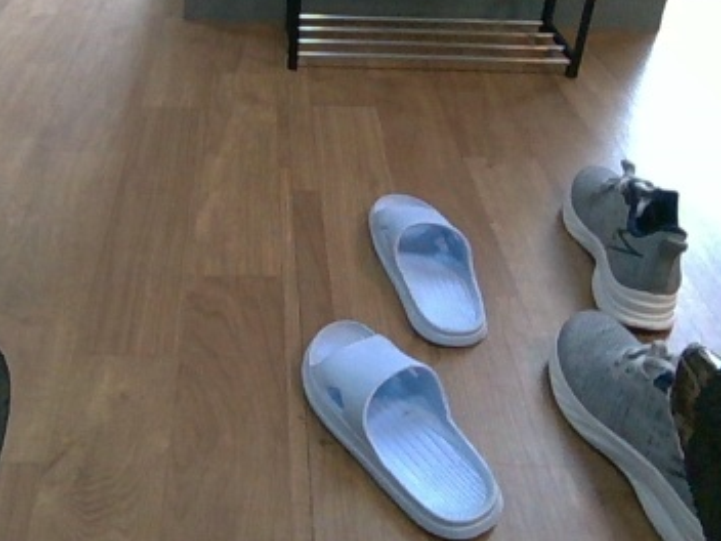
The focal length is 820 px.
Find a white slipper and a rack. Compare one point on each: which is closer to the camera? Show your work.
White slipper: at (379, 402), depth: about 73.0 cm
Rack: at (334, 39), depth: about 150.2 cm
Depths: 73.0 < 150.2
Closer to the camera: white slipper
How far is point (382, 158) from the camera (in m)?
1.15
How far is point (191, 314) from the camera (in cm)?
86.6
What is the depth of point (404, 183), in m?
1.09
